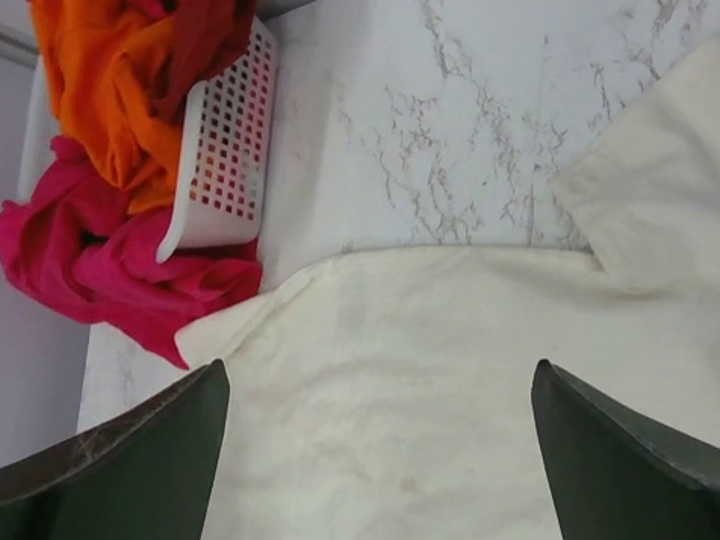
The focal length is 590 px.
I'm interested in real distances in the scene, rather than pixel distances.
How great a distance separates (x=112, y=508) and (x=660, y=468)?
0.08 m

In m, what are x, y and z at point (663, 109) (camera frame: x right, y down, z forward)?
(0.164, -0.087, 0.315)

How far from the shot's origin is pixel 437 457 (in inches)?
14.76

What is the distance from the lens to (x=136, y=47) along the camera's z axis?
456 millimetres

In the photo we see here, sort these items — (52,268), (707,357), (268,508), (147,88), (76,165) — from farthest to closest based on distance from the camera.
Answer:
(76,165), (52,268), (268,508), (147,88), (707,357)

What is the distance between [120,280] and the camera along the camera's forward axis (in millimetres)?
474

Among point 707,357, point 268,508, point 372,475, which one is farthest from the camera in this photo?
point 268,508

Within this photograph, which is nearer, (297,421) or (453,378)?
(453,378)

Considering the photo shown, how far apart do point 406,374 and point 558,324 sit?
0.376 ft

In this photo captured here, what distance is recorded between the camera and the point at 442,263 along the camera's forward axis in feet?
1.30

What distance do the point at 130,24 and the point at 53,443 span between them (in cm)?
54.5

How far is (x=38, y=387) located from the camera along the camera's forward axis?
2.481 ft

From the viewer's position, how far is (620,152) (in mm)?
327

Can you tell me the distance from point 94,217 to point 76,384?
34.9 cm

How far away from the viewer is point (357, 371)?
434 millimetres

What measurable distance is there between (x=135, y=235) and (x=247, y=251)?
9.8cm

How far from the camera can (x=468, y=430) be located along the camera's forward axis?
0.36 meters

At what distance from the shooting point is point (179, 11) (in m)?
0.45

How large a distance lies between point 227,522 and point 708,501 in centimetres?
50.5

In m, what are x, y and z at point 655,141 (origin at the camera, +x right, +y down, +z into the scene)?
(0.160, -0.070, 0.315)

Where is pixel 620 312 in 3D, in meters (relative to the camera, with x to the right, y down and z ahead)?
(0.141, 0.023, 0.312)

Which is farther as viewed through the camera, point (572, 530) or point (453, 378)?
point (453, 378)

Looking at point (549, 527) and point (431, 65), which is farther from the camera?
point (431, 65)
